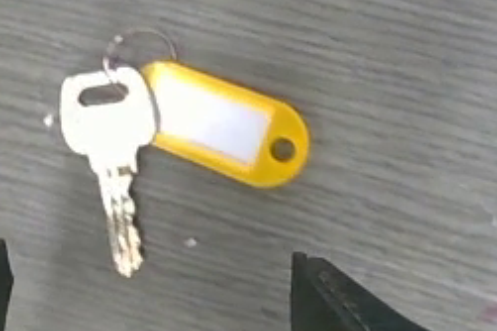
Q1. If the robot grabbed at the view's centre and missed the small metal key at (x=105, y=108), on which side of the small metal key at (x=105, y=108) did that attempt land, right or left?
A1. right

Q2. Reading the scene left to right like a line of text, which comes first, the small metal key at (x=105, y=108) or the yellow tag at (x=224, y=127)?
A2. the small metal key

